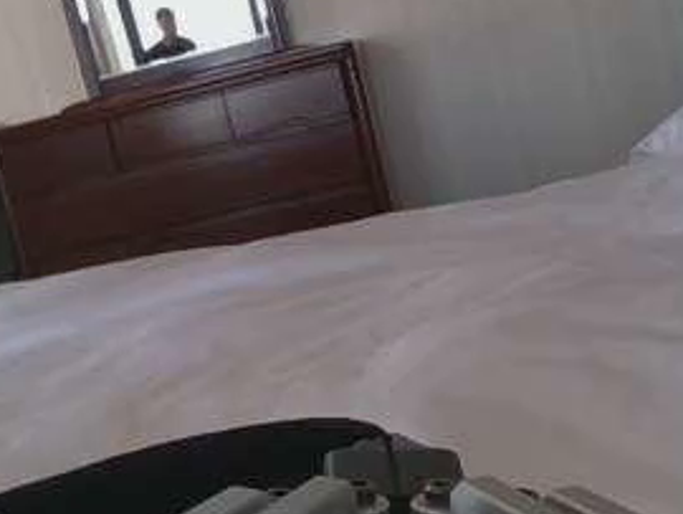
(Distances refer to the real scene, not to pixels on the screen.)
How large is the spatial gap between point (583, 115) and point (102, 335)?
8.292 ft

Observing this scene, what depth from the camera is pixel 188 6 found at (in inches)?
126.79

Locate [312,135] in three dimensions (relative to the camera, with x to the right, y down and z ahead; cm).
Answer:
(-8.3, -34.9, 283.7)

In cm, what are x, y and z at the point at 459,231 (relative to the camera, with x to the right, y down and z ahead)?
(13.5, -3.0, 113.9)

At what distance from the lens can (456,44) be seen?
10.528 feet

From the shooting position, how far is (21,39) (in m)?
3.312

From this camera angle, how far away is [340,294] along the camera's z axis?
0.941 metres

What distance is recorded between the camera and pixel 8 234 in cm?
307.0

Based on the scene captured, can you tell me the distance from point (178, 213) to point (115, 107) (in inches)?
14.09

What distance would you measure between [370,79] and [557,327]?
2651 millimetres

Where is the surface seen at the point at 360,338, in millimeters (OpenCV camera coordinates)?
(15, 64, 786)

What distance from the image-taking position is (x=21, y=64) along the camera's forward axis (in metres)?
3.330

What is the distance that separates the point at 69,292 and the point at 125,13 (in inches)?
85.83

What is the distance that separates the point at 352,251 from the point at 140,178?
1.902m

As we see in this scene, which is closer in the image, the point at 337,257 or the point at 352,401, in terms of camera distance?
the point at 352,401

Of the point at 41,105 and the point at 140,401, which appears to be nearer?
the point at 140,401

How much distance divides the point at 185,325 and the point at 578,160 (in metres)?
2.520

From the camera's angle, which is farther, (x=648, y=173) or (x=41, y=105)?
(x=41, y=105)

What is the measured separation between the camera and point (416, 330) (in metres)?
0.761

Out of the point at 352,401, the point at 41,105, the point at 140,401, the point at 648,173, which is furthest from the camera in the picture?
the point at 41,105

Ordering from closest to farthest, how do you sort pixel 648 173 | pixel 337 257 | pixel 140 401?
pixel 140 401
pixel 337 257
pixel 648 173

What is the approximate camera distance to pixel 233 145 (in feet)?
9.382

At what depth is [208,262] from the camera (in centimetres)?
123.2
